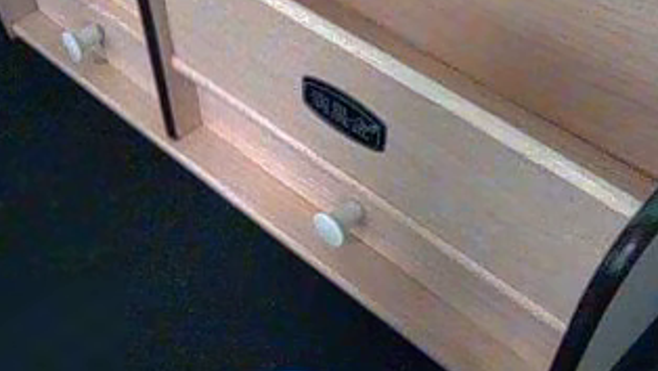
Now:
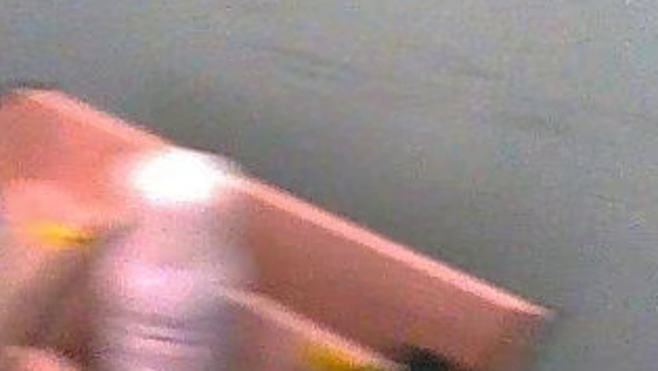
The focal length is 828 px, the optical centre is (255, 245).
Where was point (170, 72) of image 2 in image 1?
out of view
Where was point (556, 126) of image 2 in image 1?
out of view
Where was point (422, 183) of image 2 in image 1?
out of view
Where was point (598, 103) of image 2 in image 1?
out of view
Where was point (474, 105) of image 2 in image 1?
out of view
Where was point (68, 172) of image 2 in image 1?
out of view
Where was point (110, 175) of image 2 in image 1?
out of view
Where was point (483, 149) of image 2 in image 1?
out of view
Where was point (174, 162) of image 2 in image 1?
out of view
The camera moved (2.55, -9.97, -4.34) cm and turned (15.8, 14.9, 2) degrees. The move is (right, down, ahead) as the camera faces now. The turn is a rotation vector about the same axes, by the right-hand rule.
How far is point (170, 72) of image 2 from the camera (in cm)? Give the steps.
Same point in image 1: out of view, so can't triangulate
Estimated depth ≈ 47.2 cm
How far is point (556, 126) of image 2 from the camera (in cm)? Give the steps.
Same point in image 1: out of view, so can't triangulate
Estimated depth ≈ 36.7 cm
